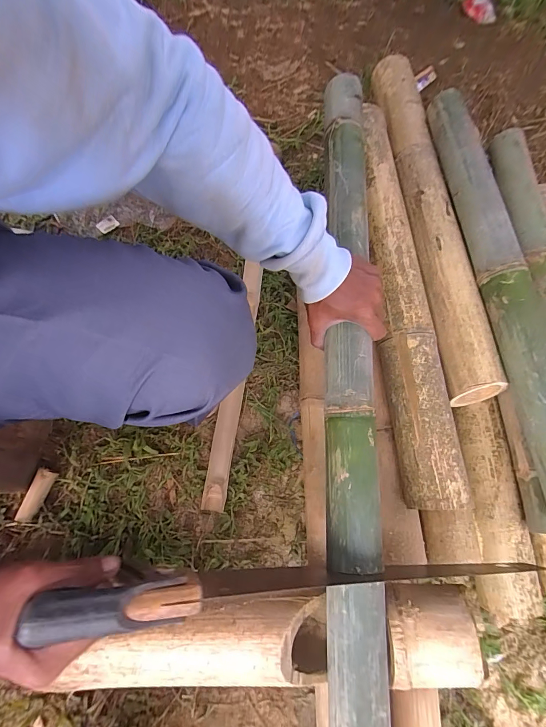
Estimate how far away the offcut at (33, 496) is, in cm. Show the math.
Edge pixels: (49, 469), (20, 523)
True size: about 9.9 cm
Size in pixels = sqrt((49 - 20)^2 + (523 - 469)^2) = 61 px
Focal length: about 340 px
Distance from the camera = focal length * true size / size in pixels = 340 * 9.9 / 61 = 55.2 cm
